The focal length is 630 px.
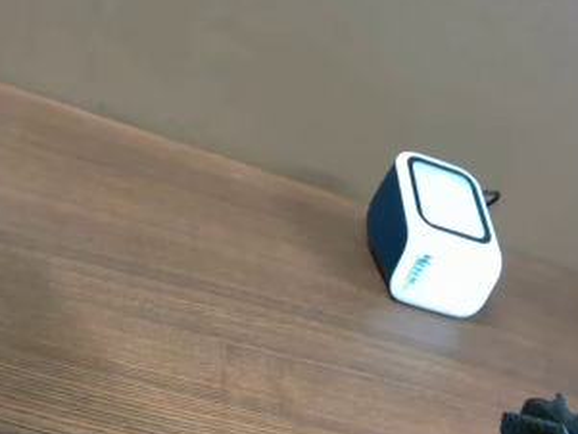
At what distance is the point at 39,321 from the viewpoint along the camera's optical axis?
1.092 ft

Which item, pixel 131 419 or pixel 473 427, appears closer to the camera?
pixel 131 419

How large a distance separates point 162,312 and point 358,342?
14.7cm

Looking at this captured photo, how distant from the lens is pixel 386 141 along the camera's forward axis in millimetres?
659

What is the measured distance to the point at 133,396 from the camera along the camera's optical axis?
1.054 ft

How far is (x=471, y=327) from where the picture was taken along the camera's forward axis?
1.784ft

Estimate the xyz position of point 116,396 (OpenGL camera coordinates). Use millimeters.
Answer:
(-90, -94, -316)

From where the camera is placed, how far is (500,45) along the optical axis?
0.620m

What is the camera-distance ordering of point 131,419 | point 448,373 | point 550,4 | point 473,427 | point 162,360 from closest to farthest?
point 131,419
point 162,360
point 473,427
point 448,373
point 550,4

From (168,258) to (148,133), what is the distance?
20.4 cm

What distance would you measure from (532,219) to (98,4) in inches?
20.17

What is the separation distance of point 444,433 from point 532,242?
38.9 cm

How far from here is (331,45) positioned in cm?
59.9

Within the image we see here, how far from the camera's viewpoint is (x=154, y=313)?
38.3 centimetres

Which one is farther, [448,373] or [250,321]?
[448,373]

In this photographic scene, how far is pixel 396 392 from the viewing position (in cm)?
42.4

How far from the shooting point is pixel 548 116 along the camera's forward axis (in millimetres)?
664

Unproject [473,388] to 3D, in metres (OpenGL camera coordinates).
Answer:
(0.130, -0.123, -0.469)

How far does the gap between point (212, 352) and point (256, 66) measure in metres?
0.319

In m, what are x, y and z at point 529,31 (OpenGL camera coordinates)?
(0.221, 0.174, -0.617)

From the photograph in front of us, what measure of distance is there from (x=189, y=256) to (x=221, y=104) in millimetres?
214

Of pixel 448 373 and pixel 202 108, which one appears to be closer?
pixel 448 373

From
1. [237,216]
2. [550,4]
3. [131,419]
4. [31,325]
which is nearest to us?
[131,419]
